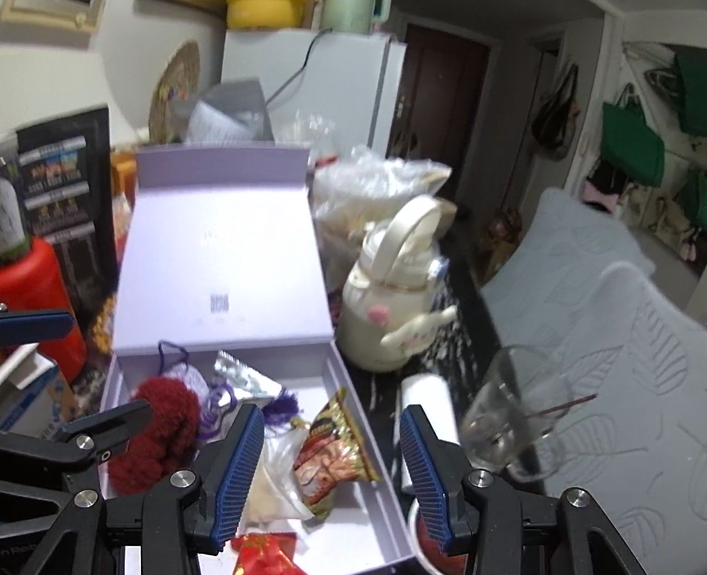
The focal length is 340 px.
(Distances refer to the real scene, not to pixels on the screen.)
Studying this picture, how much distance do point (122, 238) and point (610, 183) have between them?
5.894 feet

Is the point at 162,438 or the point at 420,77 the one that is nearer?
the point at 162,438

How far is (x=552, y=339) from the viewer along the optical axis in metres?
0.562

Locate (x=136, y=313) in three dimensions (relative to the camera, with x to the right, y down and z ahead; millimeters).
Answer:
(-192, 19, 261)

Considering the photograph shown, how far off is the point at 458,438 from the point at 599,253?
1.719 ft

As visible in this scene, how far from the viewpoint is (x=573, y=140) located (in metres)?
1.401

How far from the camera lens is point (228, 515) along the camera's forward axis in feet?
0.218

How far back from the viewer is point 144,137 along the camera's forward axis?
416 millimetres

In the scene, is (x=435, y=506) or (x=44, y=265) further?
(x=44, y=265)

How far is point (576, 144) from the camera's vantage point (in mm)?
1325

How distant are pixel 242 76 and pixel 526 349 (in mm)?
866

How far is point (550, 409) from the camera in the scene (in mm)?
217

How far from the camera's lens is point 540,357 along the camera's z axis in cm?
26.4

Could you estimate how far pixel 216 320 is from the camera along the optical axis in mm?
283

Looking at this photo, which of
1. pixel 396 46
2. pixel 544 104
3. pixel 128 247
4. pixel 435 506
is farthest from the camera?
pixel 544 104

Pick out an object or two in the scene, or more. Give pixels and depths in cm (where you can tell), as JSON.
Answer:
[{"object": "white roll", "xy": [430, 391], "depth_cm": 30.4}, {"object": "tilted glass", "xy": [512, 414]}, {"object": "cream kettle", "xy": [388, 296], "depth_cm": 29.6}]

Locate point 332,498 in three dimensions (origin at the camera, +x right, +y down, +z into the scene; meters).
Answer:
(-0.013, 0.146, 0.207)

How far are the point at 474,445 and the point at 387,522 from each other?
10.7 cm
